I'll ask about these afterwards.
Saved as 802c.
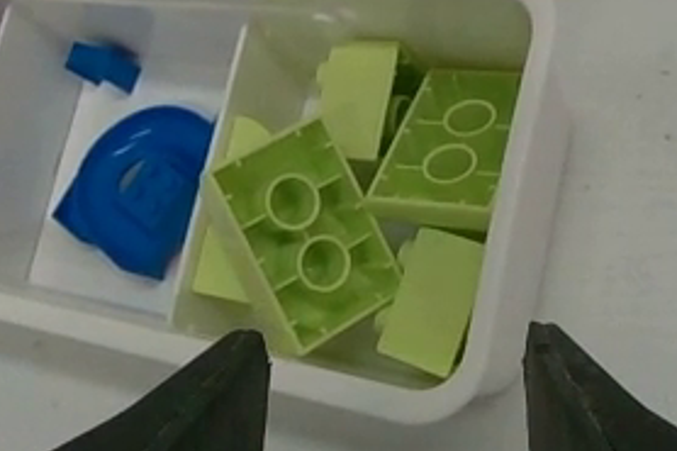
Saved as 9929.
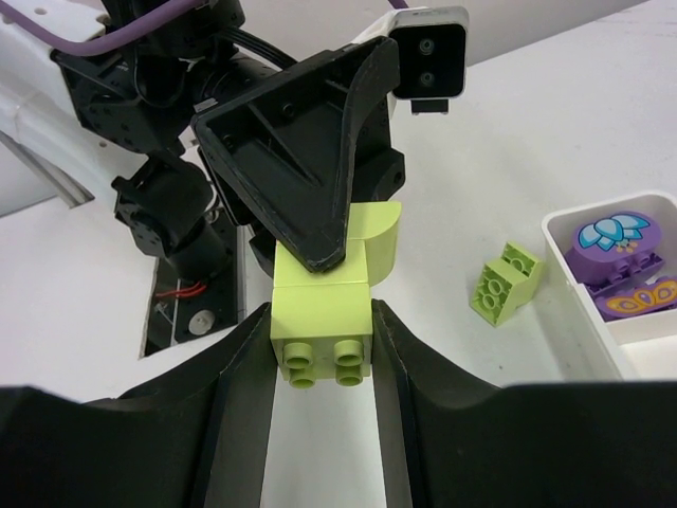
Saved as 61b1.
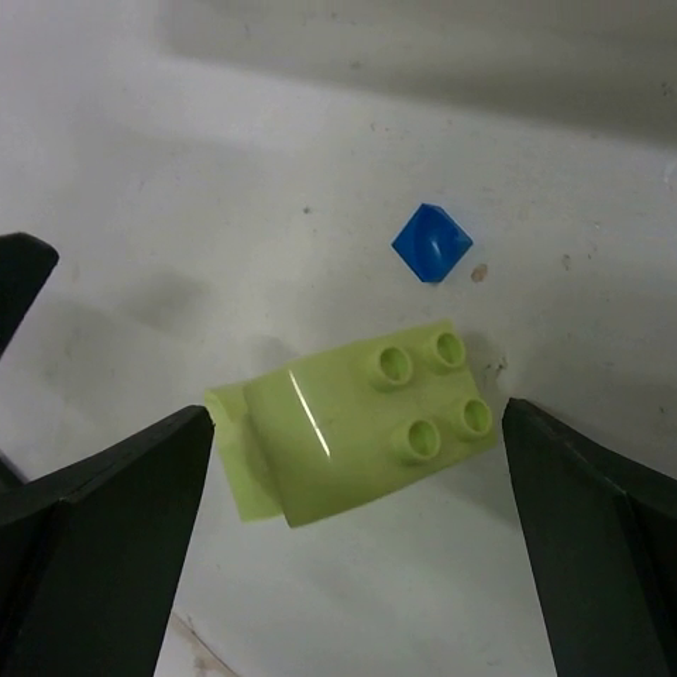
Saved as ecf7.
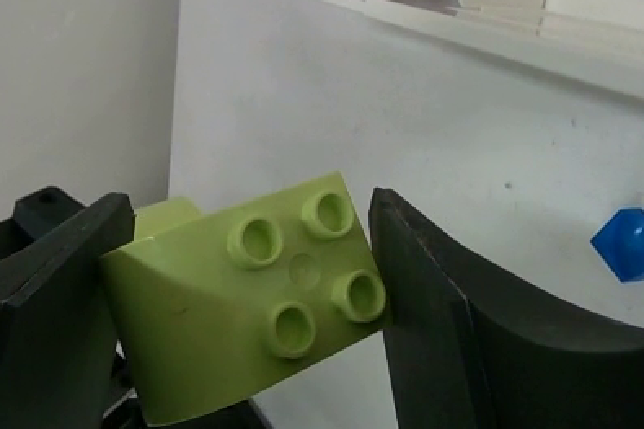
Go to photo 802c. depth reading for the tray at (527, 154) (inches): 7.6
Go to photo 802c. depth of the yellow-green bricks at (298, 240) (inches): 8.7
